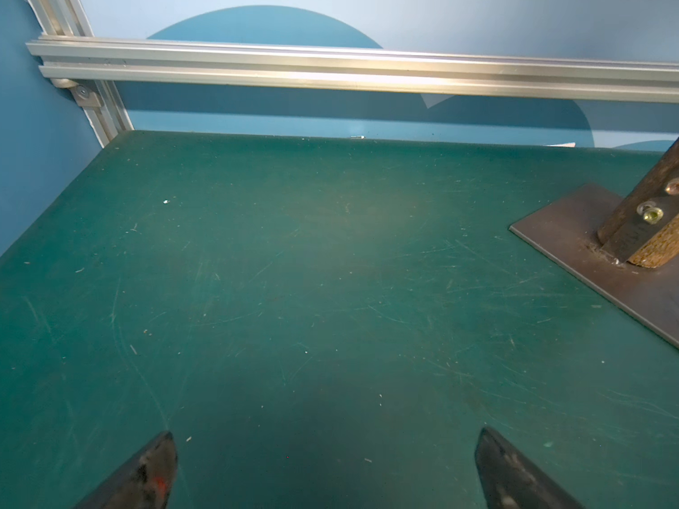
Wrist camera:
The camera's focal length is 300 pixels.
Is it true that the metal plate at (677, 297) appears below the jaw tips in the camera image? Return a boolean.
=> False
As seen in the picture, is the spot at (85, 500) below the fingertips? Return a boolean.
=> True
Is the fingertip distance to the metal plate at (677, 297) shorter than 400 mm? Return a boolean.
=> True
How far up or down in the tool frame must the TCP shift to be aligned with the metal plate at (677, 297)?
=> Down 37 mm
